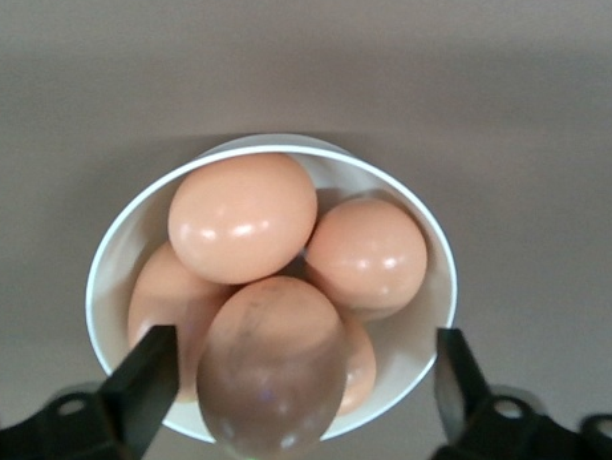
For the next grasp on the bowl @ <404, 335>, shift left or shift right?
Right, that's it.
What's the camera's distance to the bowl?
Close to 7.1in.
Lateral shift needed to align the end effector with the orange-brown egg @ <271, 375>?
That's 0.3in left.
